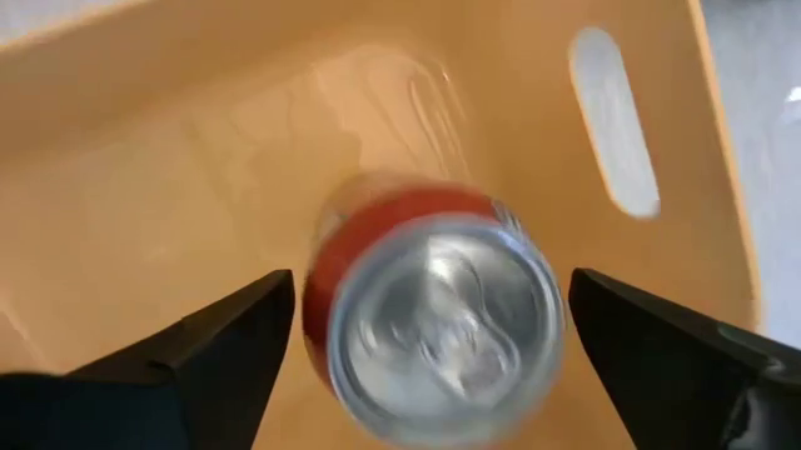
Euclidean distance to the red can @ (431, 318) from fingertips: 15 millimeters
